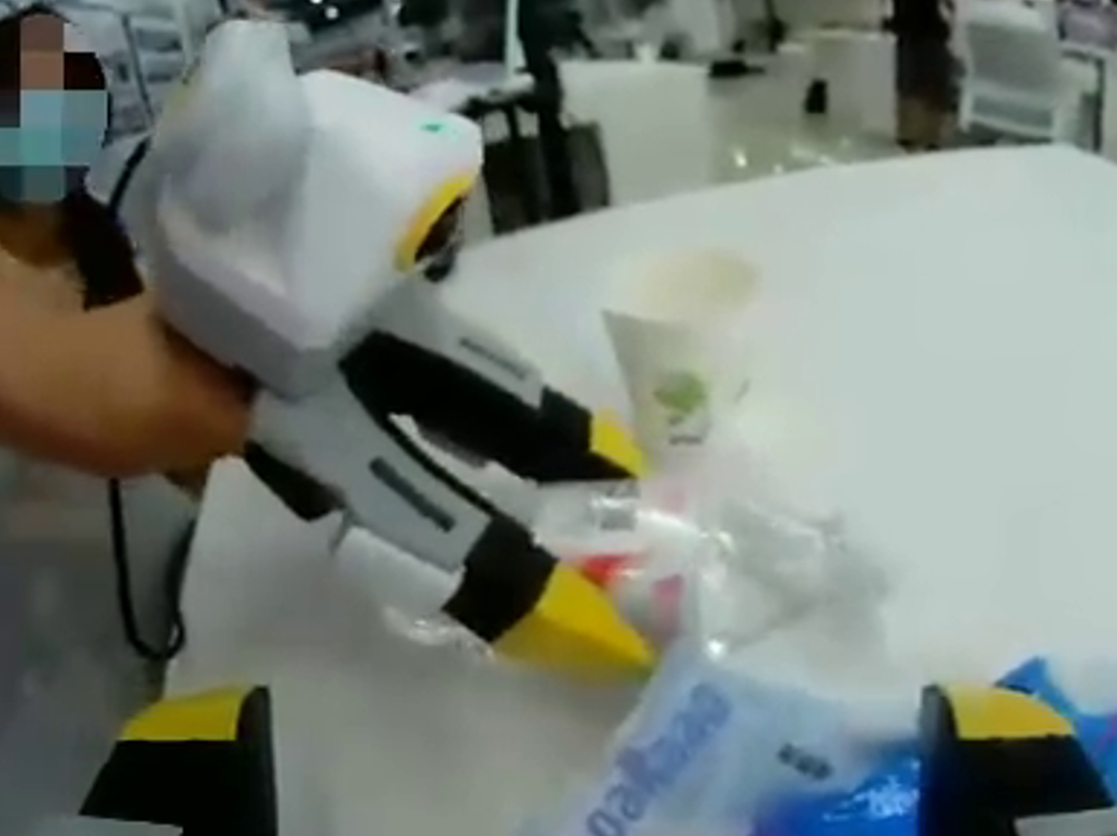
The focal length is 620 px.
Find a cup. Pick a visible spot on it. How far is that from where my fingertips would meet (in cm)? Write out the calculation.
Where the fingertips would meet: pixel (641, 676), depth ≈ 12.8 cm
Cup: pixel (689, 323), depth ≈ 23.2 cm
Ahead = object depth - fingertip depth = 23.2 - 12.8 = 10.4 cm
Right of the fingertips ≈ 2.7 cm
Down from the fingertips ≈ -9.5 cm
Distance = √(ahead² + right² + down²) = √(10.4² + 2.7² + (-9.5)²) = 14.3 cm
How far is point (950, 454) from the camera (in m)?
0.254
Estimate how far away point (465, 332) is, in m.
0.202
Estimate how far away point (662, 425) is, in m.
0.270
